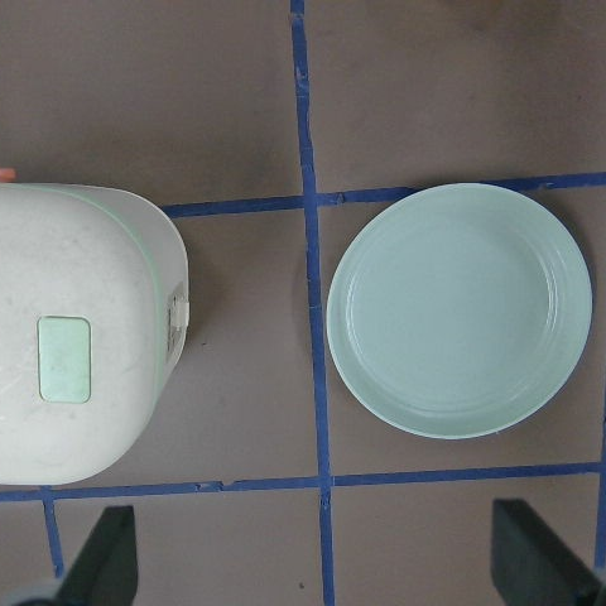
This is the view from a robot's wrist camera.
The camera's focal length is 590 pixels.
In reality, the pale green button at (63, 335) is 2.5 cm wide.
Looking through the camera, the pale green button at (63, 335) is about 29.2 cm away.
